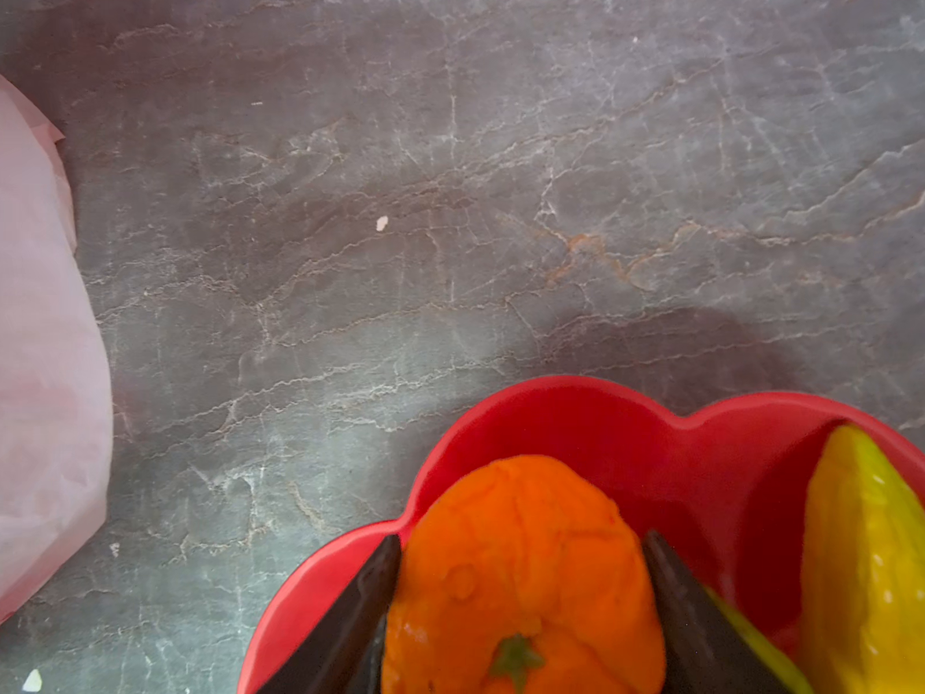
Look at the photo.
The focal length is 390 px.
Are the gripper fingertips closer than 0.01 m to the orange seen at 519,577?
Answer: no
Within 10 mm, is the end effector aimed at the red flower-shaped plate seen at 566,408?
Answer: no
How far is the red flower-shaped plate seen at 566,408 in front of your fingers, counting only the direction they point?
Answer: 0.038 m
